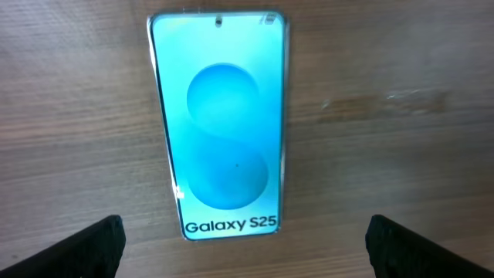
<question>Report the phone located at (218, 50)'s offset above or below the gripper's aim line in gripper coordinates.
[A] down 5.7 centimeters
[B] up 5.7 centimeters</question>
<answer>[B]</answer>
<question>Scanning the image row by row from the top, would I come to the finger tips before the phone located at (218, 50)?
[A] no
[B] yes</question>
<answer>[A]</answer>
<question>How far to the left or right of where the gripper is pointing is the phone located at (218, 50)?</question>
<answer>Left 1.4 centimeters</answer>
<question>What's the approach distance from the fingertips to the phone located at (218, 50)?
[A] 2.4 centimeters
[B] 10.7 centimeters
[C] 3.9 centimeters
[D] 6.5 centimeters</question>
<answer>[D]</answer>
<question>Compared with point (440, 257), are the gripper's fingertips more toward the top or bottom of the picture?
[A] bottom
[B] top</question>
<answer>[B]</answer>
